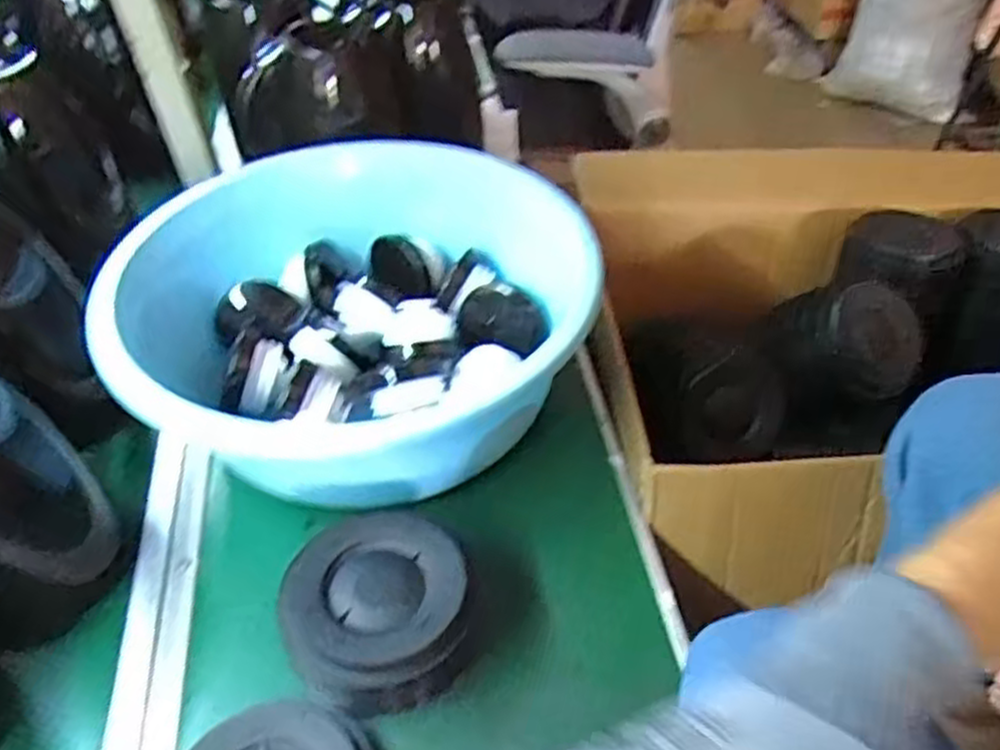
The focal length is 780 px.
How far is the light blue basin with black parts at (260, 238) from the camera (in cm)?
67.3
